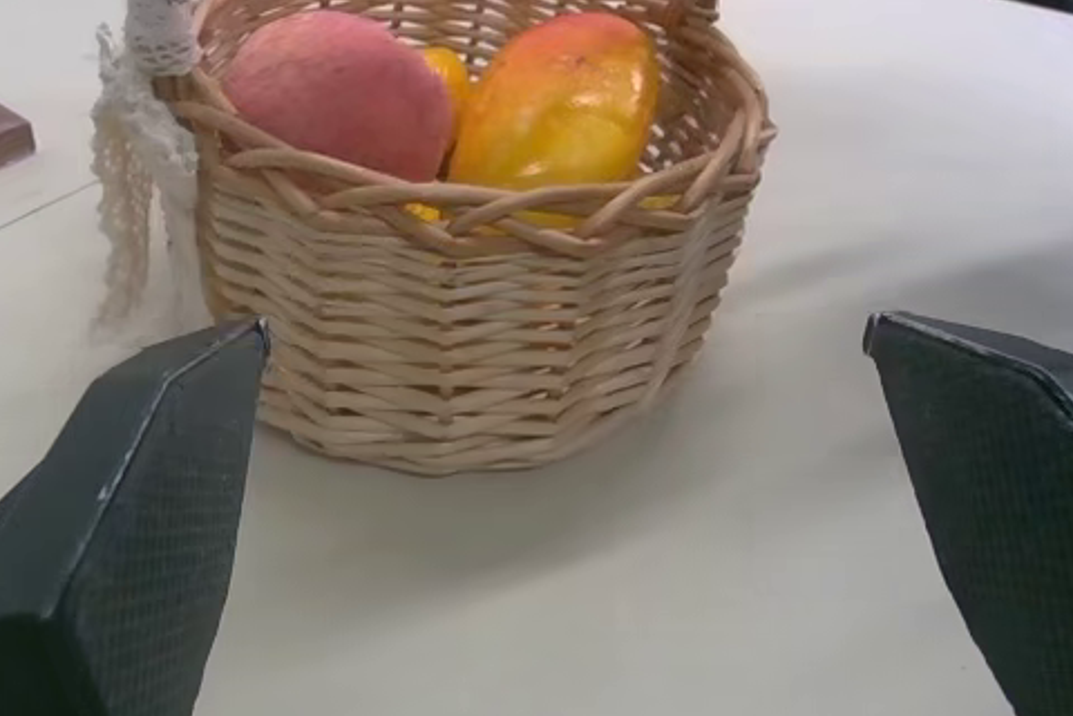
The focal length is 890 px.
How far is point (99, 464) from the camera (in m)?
0.066
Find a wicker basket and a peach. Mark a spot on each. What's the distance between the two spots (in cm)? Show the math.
Wicker basket: at (492, 334), depth ≈ 23.1 cm
Peach: at (323, 77), depth ≈ 24.5 cm
Gap across the image ≈ 8.4 cm
Depth gap = 24.5 − 23.1 = 1.4 cm
Distance = √(gap across the image² + depth gap²) = √(8.4² + 1.4²) = 8.5 cm
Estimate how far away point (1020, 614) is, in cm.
7.5
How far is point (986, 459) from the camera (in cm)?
8.0
